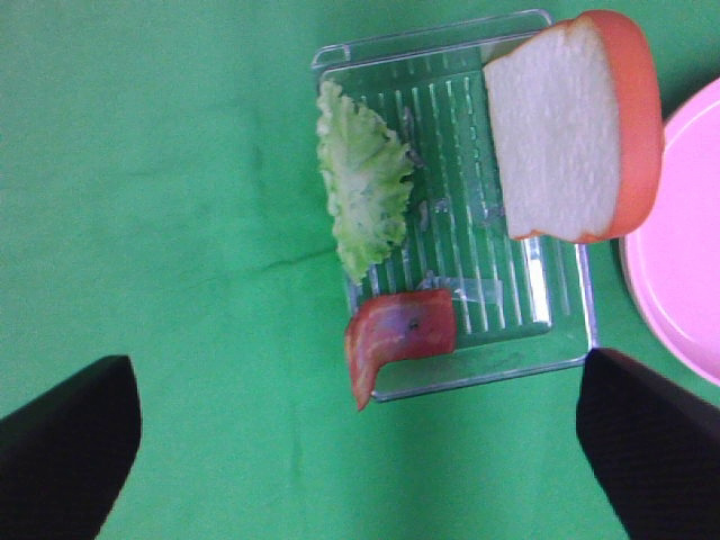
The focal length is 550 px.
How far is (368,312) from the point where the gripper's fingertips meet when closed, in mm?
212

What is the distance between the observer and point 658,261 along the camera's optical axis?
34.7 centimetres

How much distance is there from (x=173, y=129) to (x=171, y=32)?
5.9cm

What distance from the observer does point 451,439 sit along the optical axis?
1.199 ft

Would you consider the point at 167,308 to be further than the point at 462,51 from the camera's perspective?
Yes

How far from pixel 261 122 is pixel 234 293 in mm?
109

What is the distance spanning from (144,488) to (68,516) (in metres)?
0.30

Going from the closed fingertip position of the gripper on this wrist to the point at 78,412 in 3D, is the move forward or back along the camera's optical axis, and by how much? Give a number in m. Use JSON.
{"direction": "back", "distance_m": 0.025}

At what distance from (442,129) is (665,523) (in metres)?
0.28

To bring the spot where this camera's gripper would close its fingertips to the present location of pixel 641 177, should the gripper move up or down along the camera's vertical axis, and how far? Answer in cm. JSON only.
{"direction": "up", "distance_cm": 5.9}

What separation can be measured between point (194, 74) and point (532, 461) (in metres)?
0.33

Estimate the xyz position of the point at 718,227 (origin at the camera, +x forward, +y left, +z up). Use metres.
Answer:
(0.346, -0.222, 0.011)

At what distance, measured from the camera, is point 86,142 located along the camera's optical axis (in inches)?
13.56

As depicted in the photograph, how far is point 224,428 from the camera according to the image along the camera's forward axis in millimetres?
360

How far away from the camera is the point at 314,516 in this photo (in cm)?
36.7

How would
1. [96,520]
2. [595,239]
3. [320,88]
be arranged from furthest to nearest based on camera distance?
[320,88], [595,239], [96,520]

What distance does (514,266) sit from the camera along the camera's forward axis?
35.6 cm

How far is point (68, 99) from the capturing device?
34.3 cm

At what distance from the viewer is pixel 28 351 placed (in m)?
0.35

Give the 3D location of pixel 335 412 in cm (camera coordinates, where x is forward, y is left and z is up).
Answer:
(36.2, 1.4, -10.8)

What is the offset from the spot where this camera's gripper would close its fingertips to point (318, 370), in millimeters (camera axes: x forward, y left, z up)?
(238, 25, -49)

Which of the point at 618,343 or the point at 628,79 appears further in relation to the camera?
the point at 618,343

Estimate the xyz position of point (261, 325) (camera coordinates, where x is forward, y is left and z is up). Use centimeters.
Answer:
(35.6, 6.2, -5.1)

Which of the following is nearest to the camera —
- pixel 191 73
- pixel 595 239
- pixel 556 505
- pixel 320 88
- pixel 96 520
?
pixel 96 520

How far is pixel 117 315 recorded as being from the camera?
0.35m

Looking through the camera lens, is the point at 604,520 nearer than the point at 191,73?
No

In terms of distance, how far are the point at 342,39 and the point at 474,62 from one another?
0.268 ft
